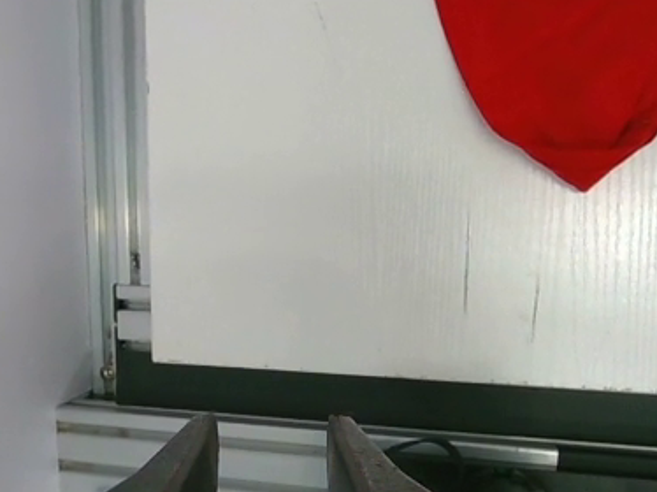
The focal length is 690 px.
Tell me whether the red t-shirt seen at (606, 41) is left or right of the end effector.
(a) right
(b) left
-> a
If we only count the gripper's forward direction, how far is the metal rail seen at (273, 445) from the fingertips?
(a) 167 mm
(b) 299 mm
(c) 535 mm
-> a
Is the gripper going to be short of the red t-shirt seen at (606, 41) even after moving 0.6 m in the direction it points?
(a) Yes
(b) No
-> b
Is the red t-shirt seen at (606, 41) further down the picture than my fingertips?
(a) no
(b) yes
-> a
